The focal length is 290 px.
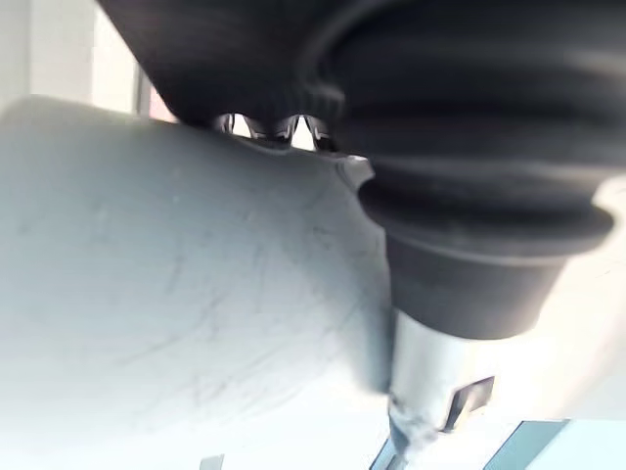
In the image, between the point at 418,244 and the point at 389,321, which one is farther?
the point at 389,321

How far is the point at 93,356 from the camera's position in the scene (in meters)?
0.058

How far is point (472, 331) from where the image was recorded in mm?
66

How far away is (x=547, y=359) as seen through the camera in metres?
0.158

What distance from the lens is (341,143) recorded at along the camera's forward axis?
0.064 meters

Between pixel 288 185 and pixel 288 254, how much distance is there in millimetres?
19

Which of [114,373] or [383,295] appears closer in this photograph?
[114,373]

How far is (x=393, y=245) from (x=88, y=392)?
0.070 metres

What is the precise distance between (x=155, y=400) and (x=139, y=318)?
0.058 ft

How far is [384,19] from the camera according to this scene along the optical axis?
46 millimetres

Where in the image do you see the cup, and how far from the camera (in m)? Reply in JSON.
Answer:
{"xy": [177, 295], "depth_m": 0.064}

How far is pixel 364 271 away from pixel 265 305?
0.029 metres

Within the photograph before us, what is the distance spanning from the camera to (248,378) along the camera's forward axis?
6.8 cm

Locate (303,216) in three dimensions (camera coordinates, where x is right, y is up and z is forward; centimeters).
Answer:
(-0.5, 0.7, 8.0)

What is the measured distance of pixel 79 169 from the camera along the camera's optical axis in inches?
2.54

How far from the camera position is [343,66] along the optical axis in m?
0.055

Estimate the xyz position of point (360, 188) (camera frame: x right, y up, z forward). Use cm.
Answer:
(0.9, 1.3, 6.9)

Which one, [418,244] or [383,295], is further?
[383,295]
